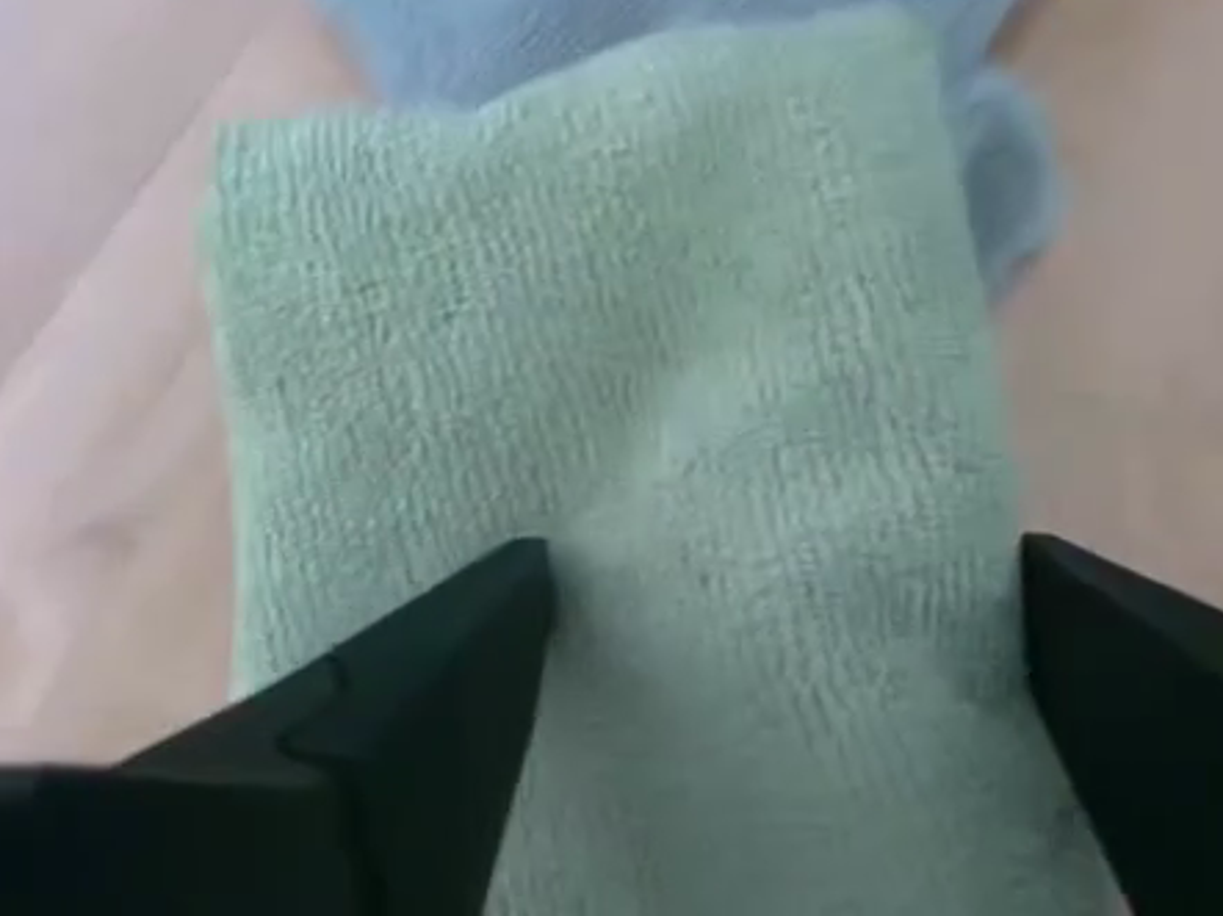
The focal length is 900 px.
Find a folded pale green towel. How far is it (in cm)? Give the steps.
Pixel: (646, 419)
Edge pixels: (238, 614), (1002, 451)
Apparent span = sqrt((1002 - 238)**2 + (614 - 451)**2) = 781 px
Actual span ~ 9.4 cm
Depth = focal length * actual span / apparent span = 900 * 9.4 / 781 = 10.8 cm
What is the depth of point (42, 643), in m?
0.151
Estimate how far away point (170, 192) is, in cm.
18.8
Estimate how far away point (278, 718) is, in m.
0.063
